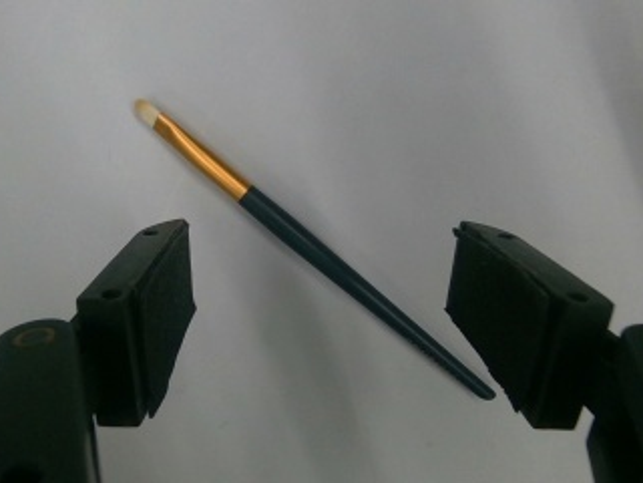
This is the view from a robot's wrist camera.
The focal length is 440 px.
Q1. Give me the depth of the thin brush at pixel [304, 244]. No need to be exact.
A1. ~14 centimeters

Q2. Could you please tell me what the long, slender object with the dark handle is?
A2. It is a thin brush, like a paintbrush or makeup brush.

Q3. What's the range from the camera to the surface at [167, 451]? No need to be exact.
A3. ~15 centimeters

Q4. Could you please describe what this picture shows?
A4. A slim brush with a dark handle and a gold-coloured ferrule lies diagonally on a plain light grey surface, between the two black fingers of a gripper.

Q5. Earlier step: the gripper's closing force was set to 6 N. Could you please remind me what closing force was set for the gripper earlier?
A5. It was 6 N.

